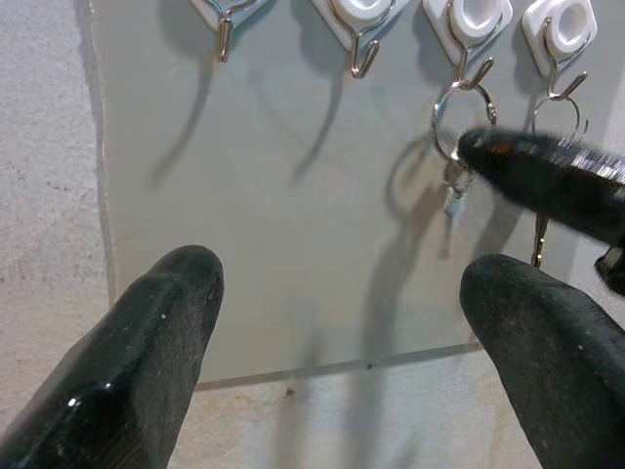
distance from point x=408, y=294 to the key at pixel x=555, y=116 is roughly 141mm
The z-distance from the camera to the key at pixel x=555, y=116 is 244mm.
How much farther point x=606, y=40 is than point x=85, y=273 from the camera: 46mm.
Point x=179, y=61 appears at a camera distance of 176mm.
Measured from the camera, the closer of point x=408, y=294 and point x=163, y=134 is point x=163, y=134.
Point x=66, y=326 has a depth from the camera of 197mm.
